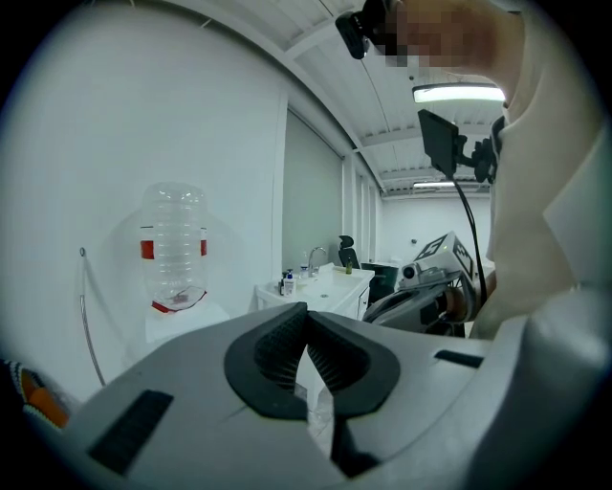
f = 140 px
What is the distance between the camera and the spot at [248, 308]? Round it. 3 ft
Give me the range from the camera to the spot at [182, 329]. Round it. 1 ft
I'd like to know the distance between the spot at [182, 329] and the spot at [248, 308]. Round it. 2 ft
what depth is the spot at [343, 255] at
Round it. 6 ft
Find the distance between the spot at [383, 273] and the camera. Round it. 8 ft
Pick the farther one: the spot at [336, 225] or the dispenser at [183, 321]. the spot at [336, 225]
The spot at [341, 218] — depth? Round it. 8 ft
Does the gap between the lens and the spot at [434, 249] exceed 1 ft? no
